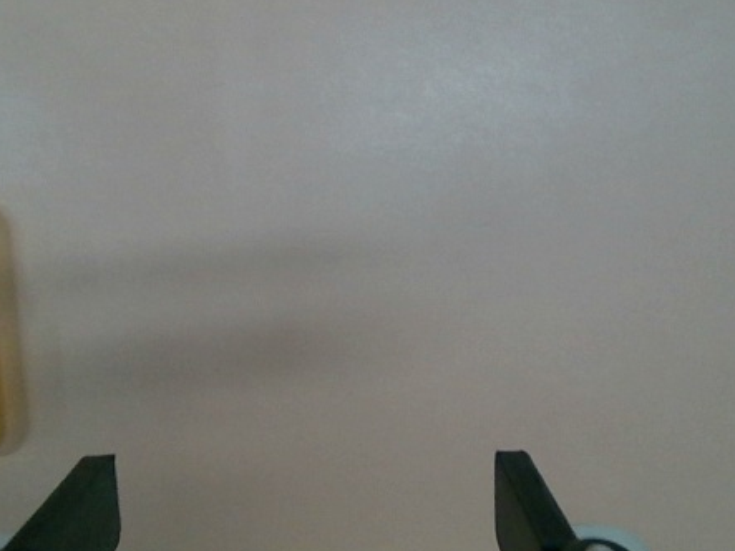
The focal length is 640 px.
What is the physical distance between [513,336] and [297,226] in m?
0.237

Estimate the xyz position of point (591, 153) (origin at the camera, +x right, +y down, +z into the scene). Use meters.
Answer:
(0.212, -0.116, 0.608)

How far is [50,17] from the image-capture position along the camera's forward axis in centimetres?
57.9

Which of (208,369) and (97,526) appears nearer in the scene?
(97,526)

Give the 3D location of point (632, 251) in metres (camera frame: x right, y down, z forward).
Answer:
(0.256, -0.024, 0.625)

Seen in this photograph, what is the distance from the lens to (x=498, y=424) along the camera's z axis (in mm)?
656

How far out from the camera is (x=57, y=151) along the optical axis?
602mm

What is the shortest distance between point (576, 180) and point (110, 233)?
1.485 ft

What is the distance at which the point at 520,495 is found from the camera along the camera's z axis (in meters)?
0.130

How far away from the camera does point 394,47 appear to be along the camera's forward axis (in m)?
0.588

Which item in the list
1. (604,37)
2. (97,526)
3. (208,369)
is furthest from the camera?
(208,369)

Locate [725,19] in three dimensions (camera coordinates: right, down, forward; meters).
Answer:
(0.332, -0.238, 0.585)

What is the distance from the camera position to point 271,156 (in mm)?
605

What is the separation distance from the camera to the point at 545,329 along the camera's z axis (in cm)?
63.9

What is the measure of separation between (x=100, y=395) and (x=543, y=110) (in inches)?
20.38

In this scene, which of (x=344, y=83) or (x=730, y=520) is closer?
(x=344, y=83)

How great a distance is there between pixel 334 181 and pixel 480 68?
17.3cm

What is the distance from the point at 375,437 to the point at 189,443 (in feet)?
0.618

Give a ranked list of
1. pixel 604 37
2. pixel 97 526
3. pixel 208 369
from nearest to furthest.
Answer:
pixel 97 526
pixel 604 37
pixel 208 369

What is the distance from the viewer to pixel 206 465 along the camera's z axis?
66.2 cm

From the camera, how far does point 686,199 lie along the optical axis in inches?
24.26

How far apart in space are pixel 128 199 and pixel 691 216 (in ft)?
1.778

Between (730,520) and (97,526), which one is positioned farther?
(730,520)
